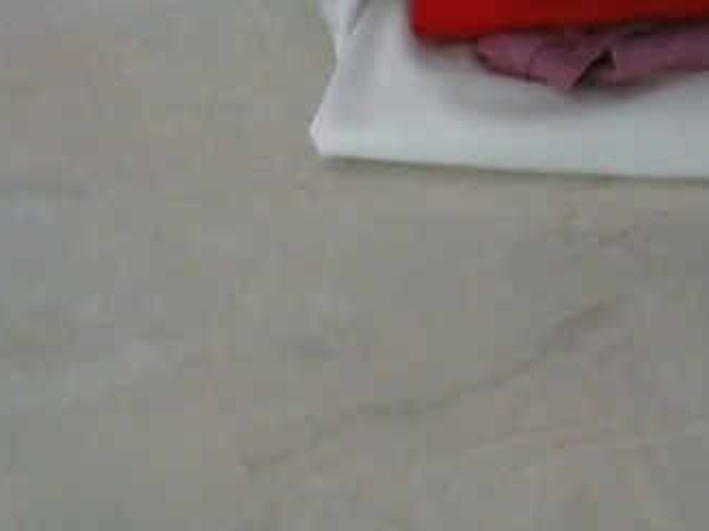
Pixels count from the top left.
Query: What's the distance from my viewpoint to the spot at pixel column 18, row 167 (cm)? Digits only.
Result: 28.6
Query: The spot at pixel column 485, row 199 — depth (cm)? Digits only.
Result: 24.0
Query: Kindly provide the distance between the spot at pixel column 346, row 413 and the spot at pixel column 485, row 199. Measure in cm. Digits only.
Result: 7.9
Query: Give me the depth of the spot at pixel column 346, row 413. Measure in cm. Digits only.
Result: 19.6
